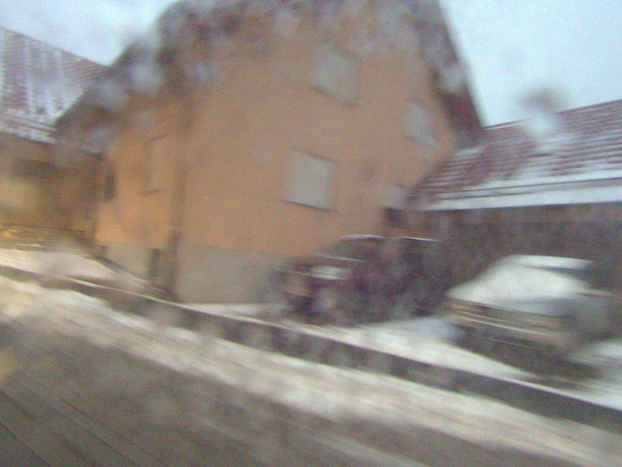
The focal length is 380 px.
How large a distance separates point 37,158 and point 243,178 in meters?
8.93

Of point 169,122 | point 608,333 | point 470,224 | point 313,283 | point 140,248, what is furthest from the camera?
point 470,224

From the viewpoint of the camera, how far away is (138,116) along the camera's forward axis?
10337 millimetres

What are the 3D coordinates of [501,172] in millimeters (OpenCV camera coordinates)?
(5430, -1680, 10657)

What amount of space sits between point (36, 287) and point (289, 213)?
4.67 meters

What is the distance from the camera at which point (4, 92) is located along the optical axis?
39.7ft

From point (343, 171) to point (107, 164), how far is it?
24.4 ft

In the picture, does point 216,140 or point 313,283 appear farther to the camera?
point 216,140

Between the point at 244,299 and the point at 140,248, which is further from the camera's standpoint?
the point at 140,248

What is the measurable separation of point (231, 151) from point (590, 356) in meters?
7.20

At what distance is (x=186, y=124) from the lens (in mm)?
7699

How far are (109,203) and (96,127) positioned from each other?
335cm

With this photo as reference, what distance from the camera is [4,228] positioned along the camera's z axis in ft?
39.1

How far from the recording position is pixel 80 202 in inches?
536

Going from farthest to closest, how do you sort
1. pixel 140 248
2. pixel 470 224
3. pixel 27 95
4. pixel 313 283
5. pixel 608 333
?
pixel 27 95 > pixel 470 224 > pixel 140 248 > pixel 608 333 > pixel 313 283

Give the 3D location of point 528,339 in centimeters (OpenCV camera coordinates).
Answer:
(295, 139, 498)

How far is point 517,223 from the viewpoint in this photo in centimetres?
963

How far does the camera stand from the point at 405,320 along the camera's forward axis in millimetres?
7656

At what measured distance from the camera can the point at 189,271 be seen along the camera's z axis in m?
7.14

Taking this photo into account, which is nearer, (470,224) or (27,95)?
(470,224)

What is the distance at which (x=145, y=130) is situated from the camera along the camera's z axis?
9786 mm

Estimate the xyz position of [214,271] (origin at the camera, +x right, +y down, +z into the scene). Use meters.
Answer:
(-1.84, 0.70, 7.45)

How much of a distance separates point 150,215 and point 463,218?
808cm
